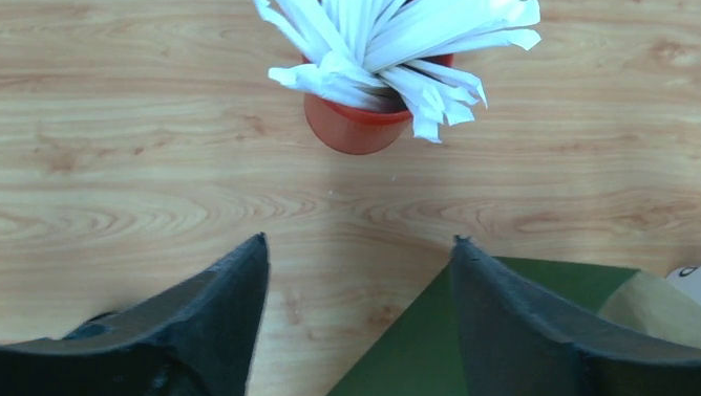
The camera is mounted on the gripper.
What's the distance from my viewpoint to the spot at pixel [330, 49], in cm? Roughly 29.6 cm
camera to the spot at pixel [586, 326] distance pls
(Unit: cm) Roughly 8.0 cm
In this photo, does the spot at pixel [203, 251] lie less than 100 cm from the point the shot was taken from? Yep
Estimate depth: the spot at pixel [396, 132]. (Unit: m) Roughly 0.396 m
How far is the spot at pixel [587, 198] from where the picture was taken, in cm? Roughly 47.2 cm
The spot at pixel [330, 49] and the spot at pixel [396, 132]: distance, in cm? Roughly 12.0 cm
